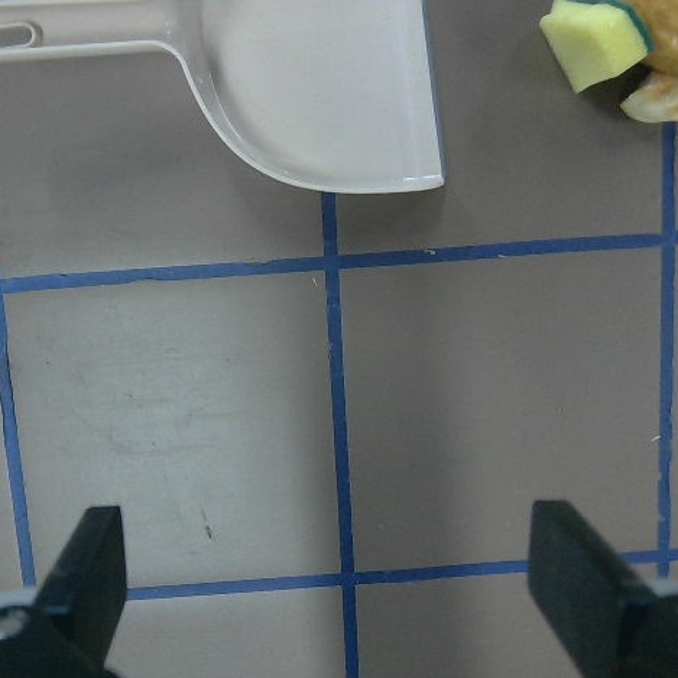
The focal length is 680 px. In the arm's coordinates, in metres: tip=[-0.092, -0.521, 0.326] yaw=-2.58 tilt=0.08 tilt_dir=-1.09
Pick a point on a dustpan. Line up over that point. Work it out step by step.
Dustpan: at (315, 87)
Spot straight below the gripper: (302, 340)
Offset right in the image ≈ 0.011 m
Offset up in the image ≈ 0.171 m
Image right, in the arm's axes = (cos(yaw), sin(yaw)) = (cos(-2.58), sin(-2.58)) = (-0.846, -0.533)
Image up, in the arm's axes = (-sin(yaw), cos(yaw)) = (0.533, -0.846)
Move = offset right × image right + offset up × image up = 0.011 × (-0.846, -0.533) + 0.171 × (0.533, -0.846) = (0.082, -0.151) m
New position = tip + move = (-0.092, -0.521) + (0.082, -0.151) = (-0.010, -0.672) m
Length of the move = √(0.082² + (-0.151)²) = 0.172 m
Already lined up (within 0.02 m)? 0.172 ≥ 0.02, so no
